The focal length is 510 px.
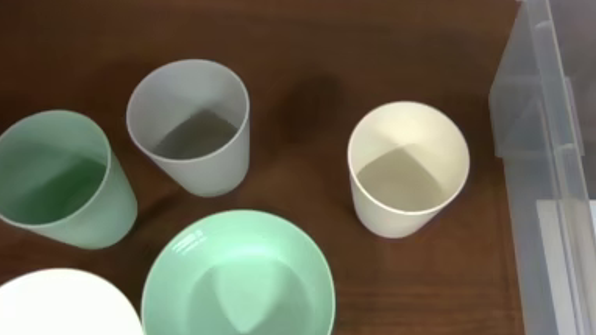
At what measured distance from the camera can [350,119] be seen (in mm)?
424

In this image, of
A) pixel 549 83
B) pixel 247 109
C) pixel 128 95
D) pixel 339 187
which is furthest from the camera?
pixel 128 95

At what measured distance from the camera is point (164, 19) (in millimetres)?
479

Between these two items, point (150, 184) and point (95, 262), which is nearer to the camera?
point (95, 262)

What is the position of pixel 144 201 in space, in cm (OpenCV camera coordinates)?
(-11.7, 2.7, 39.9)

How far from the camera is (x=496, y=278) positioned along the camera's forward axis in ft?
1.177

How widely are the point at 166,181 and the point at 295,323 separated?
0.151 meters

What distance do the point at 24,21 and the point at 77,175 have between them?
0.188 metres

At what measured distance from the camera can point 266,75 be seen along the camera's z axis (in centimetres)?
44.7

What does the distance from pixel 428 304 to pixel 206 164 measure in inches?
7.20

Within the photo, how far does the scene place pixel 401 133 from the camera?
0.352 metres

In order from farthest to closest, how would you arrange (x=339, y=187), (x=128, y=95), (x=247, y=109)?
(x=128, y=95) → (x=339, y=187) → (x=247, y=109)

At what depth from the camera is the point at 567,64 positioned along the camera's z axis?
1.337 feet

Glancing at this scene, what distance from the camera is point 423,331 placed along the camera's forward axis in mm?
345

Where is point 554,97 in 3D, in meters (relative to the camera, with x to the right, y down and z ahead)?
(0.141, -0.039, 0.269)

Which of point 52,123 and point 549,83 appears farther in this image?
point 52,123

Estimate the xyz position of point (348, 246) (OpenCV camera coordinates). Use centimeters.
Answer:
(3.8, 6.0, 37.5)

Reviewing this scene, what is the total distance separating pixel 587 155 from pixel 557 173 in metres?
0.178

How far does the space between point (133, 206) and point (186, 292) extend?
7.4 centimetres

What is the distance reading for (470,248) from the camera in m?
0.370

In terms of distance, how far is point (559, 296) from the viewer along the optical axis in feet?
0.924

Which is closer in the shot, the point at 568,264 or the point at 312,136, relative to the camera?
the point at 568,264

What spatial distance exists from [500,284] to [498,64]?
19.9 cm
